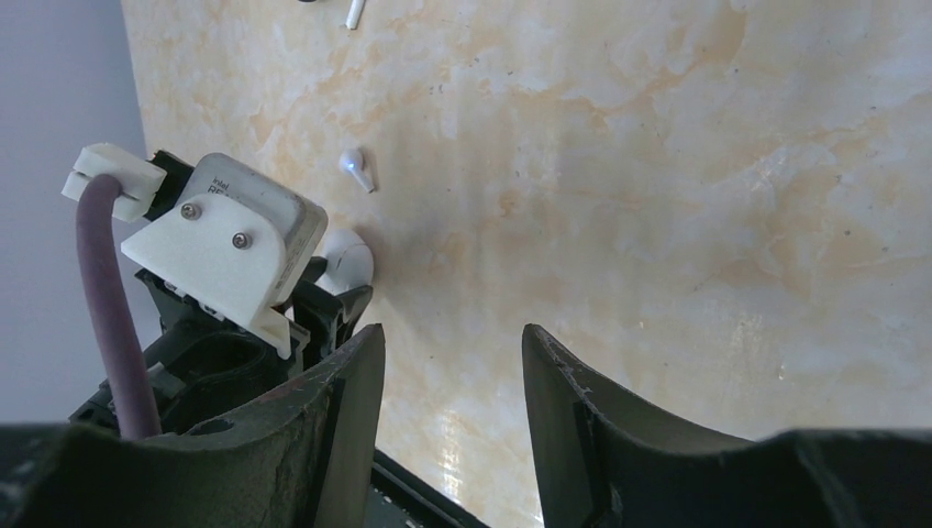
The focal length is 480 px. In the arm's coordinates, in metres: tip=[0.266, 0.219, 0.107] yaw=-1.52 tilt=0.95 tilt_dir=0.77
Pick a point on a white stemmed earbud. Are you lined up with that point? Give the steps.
White stemmed earbud: pixel (351, 160)
Where the gripper would land, going straight down: (596, 281)
Offset right in the picture ≈ -0.166 m
Offset up in the picture ≈ 0.055 m
Picture right, in the arm's axes = (cos(yaw), sin(yaw)) = (cos(-1.52), sin(-1.52)) = (0.051, -0.999)
Picture up, in the arm's axes = (-sin(yaw), cos(yaw)) = (0.999, 0.051)
Move = offset right · picture right + offset up · picture up = -0.166 · (0.051, -0.999) + 0.055 · (0.999, 0.051) = (0.046, 0.169) m
Target = tip + move = (0.266, 0.219) + (0.046, 0.169) = (0.312, 0.388) m
Distance to move = √(0.046² + 0.169²) = 0.175 m
Lined up (within 0.02 m)? 0.175 ≥ 0.02, so no
